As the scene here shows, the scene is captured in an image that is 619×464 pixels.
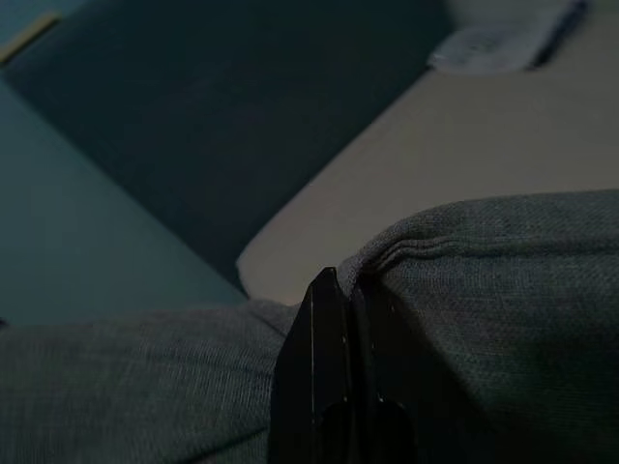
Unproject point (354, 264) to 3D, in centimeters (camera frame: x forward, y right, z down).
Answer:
(9.7, 1.1, 0.9)

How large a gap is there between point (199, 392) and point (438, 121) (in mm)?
806

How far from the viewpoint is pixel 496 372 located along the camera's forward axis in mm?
83

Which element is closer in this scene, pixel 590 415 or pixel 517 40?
pixel 590 415

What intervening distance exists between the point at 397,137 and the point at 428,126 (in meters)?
0.07

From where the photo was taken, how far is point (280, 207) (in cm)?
91.7

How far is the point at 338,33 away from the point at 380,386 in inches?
35.64

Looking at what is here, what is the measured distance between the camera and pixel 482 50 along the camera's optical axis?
2.969ft

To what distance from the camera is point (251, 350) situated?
0.10 meters

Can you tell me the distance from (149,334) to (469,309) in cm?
8.2

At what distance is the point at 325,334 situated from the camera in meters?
0.08

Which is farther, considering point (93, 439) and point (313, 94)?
point (313, 94)

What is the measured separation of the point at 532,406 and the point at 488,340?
0.01m

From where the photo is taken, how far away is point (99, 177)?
829 millimetres

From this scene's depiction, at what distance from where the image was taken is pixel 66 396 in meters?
0.10

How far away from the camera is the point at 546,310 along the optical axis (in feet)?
0.25

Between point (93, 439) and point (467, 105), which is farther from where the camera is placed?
point (467, 105)

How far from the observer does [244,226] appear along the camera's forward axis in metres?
0.89

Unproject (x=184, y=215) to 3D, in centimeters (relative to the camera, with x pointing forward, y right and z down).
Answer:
(83.7, -26.7, -2.7)

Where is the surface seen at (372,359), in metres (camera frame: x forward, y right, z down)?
(0.071, 0.011, 0.024)

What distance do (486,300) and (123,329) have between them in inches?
3.76
